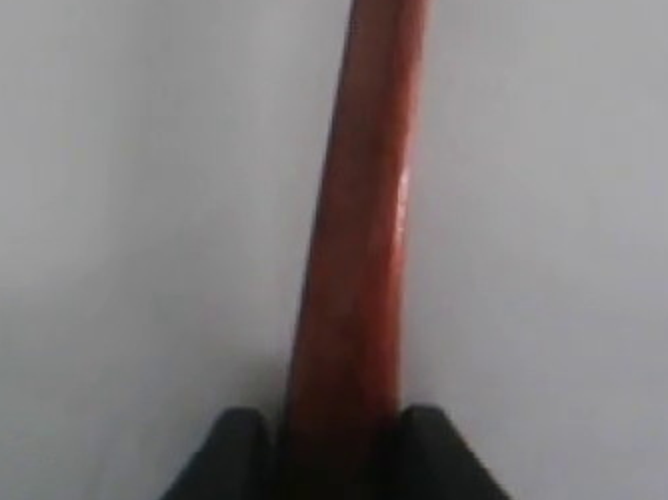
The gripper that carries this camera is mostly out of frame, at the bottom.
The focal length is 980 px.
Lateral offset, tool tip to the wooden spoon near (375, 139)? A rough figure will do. 4 millimetres to the right.
